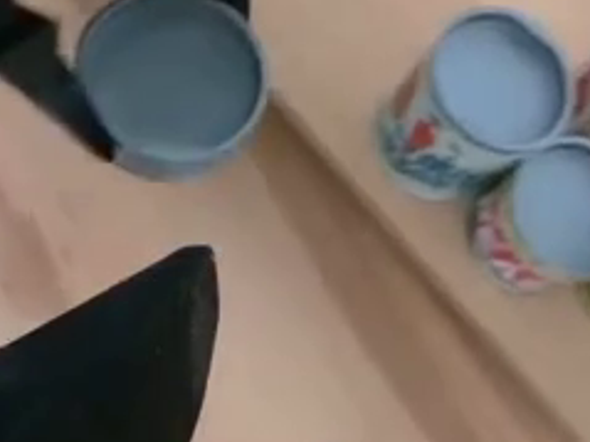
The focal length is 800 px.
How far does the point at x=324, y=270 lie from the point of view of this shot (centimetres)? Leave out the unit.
42.2
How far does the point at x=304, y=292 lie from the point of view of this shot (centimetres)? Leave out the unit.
41.7
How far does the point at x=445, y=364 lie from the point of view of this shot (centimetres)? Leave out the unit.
42.4
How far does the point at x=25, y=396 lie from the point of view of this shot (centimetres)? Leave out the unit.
7.0
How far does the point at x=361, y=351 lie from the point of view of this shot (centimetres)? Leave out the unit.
41.6
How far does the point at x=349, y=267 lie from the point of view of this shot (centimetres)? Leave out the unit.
42.6
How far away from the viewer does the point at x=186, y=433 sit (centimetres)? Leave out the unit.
10.0
